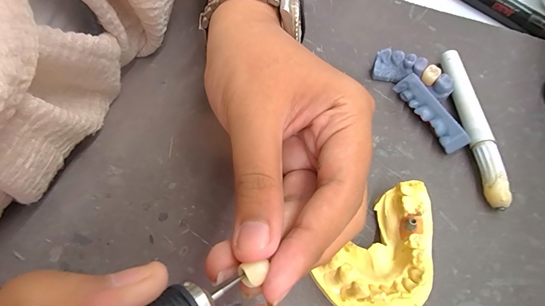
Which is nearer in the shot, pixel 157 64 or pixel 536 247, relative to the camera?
pixel 536 247

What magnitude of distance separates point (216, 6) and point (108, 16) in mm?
59

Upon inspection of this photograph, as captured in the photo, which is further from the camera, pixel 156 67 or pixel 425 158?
pixel 156 67

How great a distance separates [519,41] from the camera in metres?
0.204

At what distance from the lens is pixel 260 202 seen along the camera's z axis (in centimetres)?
9.5

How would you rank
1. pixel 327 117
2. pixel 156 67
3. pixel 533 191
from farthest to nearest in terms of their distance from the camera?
pixel 156 67 → pixel 533 191 → pixel 327 117

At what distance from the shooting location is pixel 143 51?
0.203m

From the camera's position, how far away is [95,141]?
0.179 metres

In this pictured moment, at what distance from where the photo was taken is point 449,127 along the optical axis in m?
0.163

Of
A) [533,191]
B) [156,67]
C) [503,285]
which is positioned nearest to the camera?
[503,285]

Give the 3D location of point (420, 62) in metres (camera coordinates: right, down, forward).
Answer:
(0.093, -0.057, 0.180)

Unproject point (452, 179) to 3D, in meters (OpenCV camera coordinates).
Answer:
(0.101, 0.015, 0.160)

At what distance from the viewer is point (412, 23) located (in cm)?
22.0

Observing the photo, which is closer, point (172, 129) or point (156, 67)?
point (172, 129)

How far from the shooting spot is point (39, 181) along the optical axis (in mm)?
140

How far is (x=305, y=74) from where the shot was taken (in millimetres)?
115

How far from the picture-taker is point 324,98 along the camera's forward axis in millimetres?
113

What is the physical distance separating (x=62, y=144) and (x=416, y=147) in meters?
0.197

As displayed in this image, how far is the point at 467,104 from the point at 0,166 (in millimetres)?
238

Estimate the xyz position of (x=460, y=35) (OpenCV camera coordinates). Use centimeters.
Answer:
(13.8, -8.6, 20.8)

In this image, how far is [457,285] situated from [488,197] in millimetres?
50

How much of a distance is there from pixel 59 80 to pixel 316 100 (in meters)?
0.133

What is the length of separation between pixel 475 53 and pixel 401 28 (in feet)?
0.181
